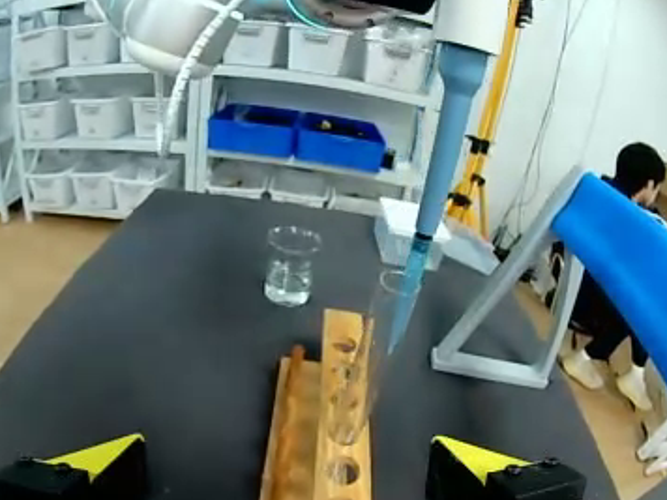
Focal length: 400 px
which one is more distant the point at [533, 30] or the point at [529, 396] Given the point at [533, 30] and the point at [529, 396], the farther one from the lens is the point at [533, 30].
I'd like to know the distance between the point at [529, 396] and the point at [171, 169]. The real-world distance between the point at [529, 396] and the point at [171, 169] is approximately 6.8ft.
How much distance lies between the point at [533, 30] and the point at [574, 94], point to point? In the real scene, the point at [533, 30] and the point at [574, 94] are separated by 1.7ft, point to point.
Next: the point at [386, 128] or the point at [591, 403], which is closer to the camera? Measured from the camera, the closer of the point at [386, 128] and the point at [591, 403] is the point at [591, 403].
